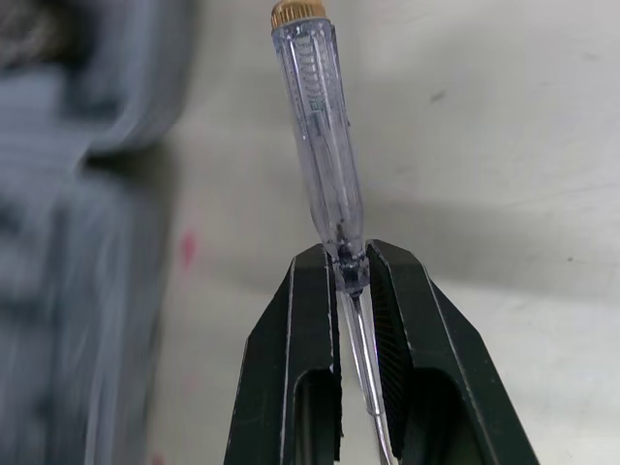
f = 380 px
1. At what distance from the camera does the spot at (576, 303) appear (m)? No need to be exact.
0.10
2. How far is the spot at (498, 135) from me, looking through this camera (m)? No need to be exact.
0.10
3. Estimate depth: the spot at (574, 75). (in m) No need to be exact.
0.09
4. Tell me: the spot at (32, 25) or the spot at (296, 108), which is nearer the camera?
spot at (296, 108)
5. Is the gap between the camera and the spot at (461, 93) smaller than 0.079 m?
No
6. Roughly how far is the spot at (296, 108) from the spot at (435, 246) in the actual scene (m)? No need to be exact.
0.05
